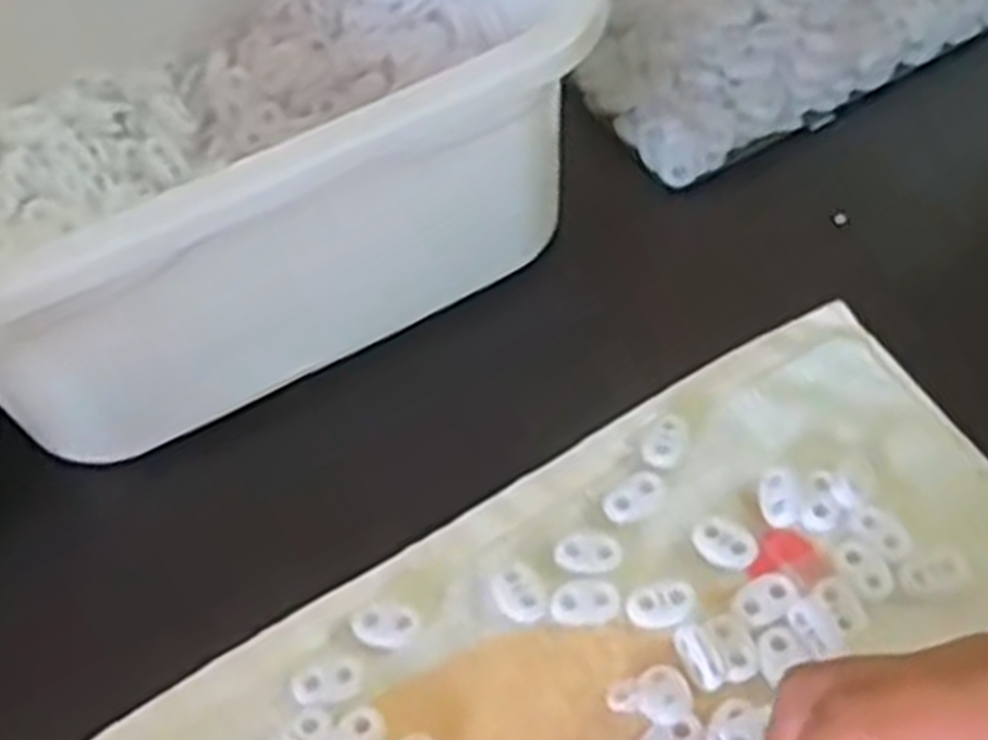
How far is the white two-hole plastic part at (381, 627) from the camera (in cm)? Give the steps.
Edge pixels: (350, 625), (421, 625)
Actual size ≈ 2.2 cm
Size in the image = 421 − 350 = 71 px
Focal length ≈ 1230 px
Depth = focal length × actual size / size in the image = 1230 × 2.2 / 71 = 38.1 cm
